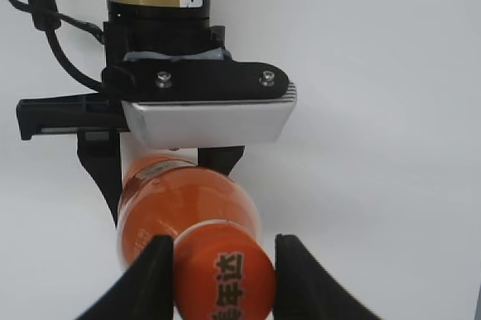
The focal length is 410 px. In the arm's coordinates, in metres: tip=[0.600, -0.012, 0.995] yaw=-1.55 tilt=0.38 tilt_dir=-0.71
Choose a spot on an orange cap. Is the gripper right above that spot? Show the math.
Orange cap: pixel (226, 282)
Where the gripper would land: (225, 268)
Offset right in the picture ~ -0.003 m
Offset up in the picture ~ 0.001 m
Picture right, in the arm's axes = (cos(yaw), sin(yaw)) = (cos(-1.55), sin(-1.55)) = (0.021, -1.000)
Picture up, in the arm's axes = (-sin(yaw), cos(yaw)) = (1.000, 0.021)
Move = offset right * picture right + offset up * picture up = -0.003 * (0.021, -1.000) + 0.001 * (1.000, 0.021) = (0.001, 0.003) m
Target = tip + move = (0.600, -0.012) + (0.001, 0.003) = (0.601, -0.009) m
Distance to move = sqrt(0.001**2 + 0.003**2) = 0.003 m
Lined up (within 0.02 m)? 0.003 < 0.02, so yes
